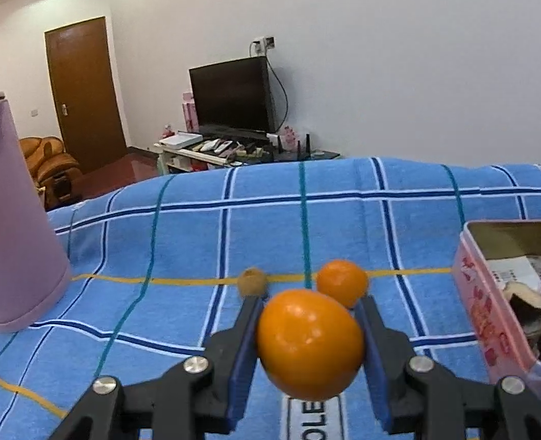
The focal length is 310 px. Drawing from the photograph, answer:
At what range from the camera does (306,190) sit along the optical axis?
1.006 ft

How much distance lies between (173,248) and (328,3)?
1.46 m

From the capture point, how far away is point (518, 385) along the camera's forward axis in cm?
5.3

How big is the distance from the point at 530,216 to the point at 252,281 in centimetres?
29.0

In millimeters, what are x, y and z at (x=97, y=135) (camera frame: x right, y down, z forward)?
(-2362, -1136, 3663)

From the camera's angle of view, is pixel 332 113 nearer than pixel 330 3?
No

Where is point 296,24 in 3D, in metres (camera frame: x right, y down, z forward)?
(0.106, -1.029, 1.416)

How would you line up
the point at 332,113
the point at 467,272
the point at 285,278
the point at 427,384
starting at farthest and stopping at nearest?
the point at 332,113 → the point at 285,278 → the point at 467,272 → the point at 427,384

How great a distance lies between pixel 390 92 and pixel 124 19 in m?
3.39

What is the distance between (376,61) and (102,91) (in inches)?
147.02

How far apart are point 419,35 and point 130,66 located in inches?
130.07

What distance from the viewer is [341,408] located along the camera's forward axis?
0.508 feet

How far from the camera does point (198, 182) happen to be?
339 mm

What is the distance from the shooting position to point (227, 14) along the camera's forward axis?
1723mm

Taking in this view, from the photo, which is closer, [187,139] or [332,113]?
[332,113]

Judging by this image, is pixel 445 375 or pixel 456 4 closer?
pixel 445 375

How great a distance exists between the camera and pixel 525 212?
246 millimetres

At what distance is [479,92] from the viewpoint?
939mm

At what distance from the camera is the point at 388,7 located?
104.4 cm

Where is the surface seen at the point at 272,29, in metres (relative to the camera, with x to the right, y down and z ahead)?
(-0.017, -1.076, 1.538)

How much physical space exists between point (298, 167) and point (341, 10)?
1314 millimetres

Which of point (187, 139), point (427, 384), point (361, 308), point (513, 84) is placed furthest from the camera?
point (187, 139)

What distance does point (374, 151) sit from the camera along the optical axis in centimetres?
142.1
